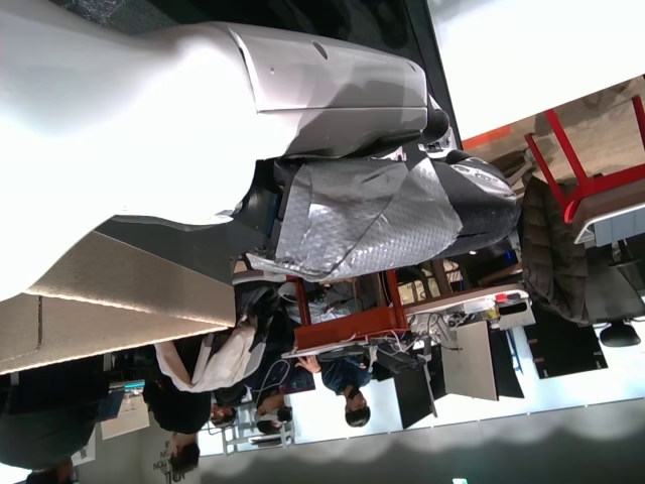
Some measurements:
In this image, is the spot at pixel (523, 165) over 4m away from the camera? Answer: Nope
I'd like the distance from the camera to the spot at pixel (609, 150). In m, please. Use a full sentence. Answer: The distance from the camera to the spot at pixel (609, 150) is 2.01m.
Quick one: how much further out is the spot at pixel (616, 106) than the spot at pixel (141, 336)? In m, please. Use a full sentence. Answer: The depth offset of the spot at pixel (616, 106) relative to the spot at pixel (141, 336) is 1.39m.
Depth reading at the spot at pixel (579, 394)? In m, please. Use a full sentence. Answer: The spot at pixel (579, 394) appears at a camera distance of 4.29m.
Quick one: depth of the spot at pixel (591, 383)? In m, please. Use a full sentence. Answer: The estimated depth of the spot at pixel (591, 383) from the camera is 4.30m.
Along the viewing direction, how far away is the spot at pixel (590, 151)? In m, please. Use a full sentence. Answer: The z-distance from the camera to the spot at pixel (590, 151) is 2.00m.
